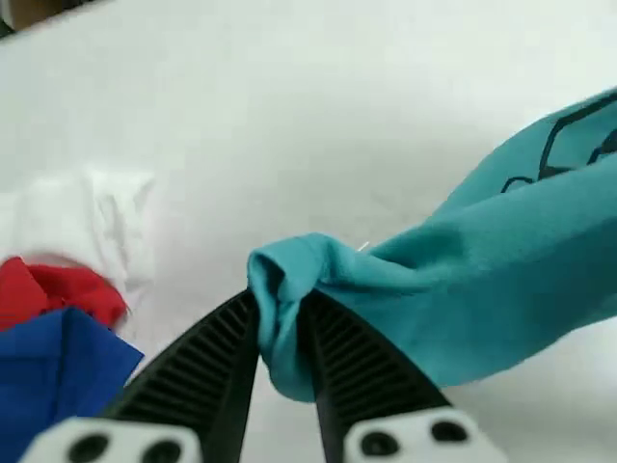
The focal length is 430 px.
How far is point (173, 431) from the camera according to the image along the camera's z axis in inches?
2.87

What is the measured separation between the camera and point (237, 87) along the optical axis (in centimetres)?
37.3

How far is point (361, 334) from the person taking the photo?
0.350 feet

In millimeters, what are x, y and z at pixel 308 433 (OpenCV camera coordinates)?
(1, 142, 308)

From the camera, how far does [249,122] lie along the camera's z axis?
364 mm

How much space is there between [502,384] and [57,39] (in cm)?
47.7

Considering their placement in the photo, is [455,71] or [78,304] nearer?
[78,304]

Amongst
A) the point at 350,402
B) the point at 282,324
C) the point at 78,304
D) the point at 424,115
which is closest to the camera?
the point at 350,402

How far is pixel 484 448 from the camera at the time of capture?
7.1cm

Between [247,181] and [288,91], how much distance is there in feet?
0.280

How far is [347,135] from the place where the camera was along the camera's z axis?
352 millimetres

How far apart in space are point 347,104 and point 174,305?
0.695ft

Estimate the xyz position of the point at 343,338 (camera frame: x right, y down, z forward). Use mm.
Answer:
(9, 26, 108)

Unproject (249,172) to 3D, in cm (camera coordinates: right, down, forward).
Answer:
(-4.8, -4.8, 35.4)

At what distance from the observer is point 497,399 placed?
299 mm

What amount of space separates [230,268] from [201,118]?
133 mm

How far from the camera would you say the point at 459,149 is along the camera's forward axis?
1.116 feet

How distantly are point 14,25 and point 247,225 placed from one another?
1.115 m

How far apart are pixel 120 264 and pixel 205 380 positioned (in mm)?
262

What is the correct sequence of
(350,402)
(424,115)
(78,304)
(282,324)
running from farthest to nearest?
(424,115)
(78,304)
(282,324)
(350,402)

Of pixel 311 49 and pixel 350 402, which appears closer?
pixel 350 402

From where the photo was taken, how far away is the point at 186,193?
1.168 feet
